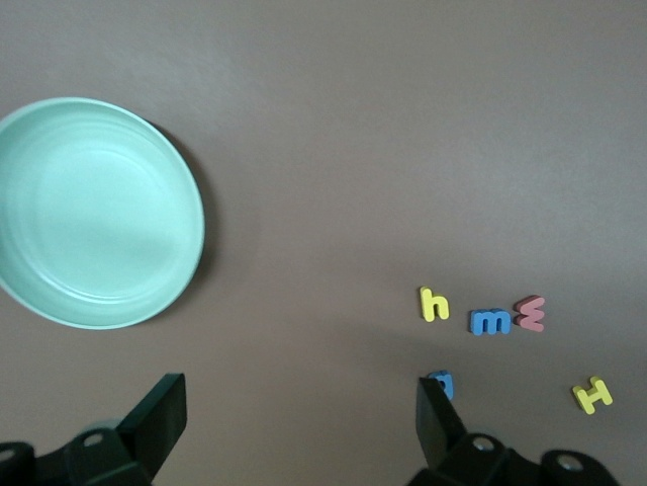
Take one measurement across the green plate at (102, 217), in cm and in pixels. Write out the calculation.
Actual size ≈ 19.6 cm
Edge pixels: (102, 101), (102, 328)
Apparent size = 328 - 101 = 227 px
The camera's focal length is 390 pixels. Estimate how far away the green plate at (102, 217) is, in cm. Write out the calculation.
Distance = focal length × actual size / apparent size = 390 × 19.6 / 227 = 33.7 cm
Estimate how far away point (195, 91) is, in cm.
34.0
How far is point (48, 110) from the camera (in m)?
0.32
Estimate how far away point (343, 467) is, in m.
0.41
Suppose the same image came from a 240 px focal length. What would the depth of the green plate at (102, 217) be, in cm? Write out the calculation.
Distance = focal length × actual size / apparent size = 240 × 19.6 / 227 = 20.7 cm
